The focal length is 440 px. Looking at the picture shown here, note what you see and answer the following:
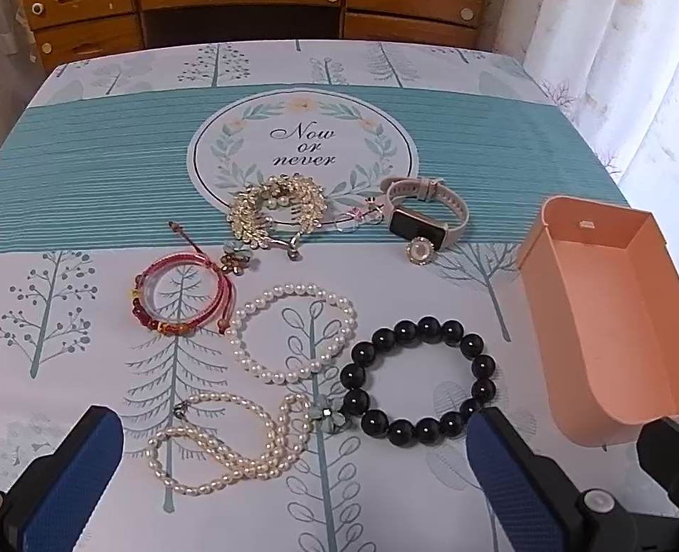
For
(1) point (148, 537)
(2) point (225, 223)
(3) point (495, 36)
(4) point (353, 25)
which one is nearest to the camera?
(1) point (148, 537)

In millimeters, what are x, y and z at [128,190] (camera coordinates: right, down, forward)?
(-177, -73, 335)

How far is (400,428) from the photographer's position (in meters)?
0.230

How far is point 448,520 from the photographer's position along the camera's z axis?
0.211 metres

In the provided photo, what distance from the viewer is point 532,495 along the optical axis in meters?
0.077

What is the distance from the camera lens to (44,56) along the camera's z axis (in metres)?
0.896

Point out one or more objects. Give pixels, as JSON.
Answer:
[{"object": "small round ring", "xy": [420, 251]}]

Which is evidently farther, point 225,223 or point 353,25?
point 353,25

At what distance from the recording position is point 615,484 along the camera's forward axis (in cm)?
22.4

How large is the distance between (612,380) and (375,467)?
0.186m

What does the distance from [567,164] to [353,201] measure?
0.826ft

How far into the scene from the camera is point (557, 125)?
0.465 metres

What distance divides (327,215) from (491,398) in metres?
0.180

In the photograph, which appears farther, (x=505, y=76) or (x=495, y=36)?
(x=495, y=36)

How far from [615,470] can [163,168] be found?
0.424m

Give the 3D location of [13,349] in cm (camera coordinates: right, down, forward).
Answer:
(-22.4, 5.1, 23.9)

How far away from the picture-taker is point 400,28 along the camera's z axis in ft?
3.087

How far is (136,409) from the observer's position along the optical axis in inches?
9.05
